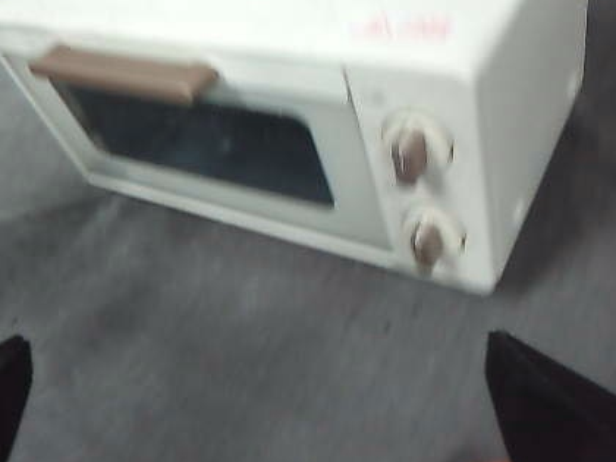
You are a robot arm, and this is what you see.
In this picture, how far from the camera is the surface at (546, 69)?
Roughly 392 mm from the viewpoint.
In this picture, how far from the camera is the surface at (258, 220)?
Roughly 496 mm from the viewpoint.
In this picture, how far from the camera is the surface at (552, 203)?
Roughly 481 mm from the viewpoint.
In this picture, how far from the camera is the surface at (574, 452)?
Roughly 98 mm from the viewpoint.
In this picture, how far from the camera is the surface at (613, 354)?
Roughly 406 mm from the viewpoint.
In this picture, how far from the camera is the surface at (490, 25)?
Roughly 302 mm from the viewpoint.
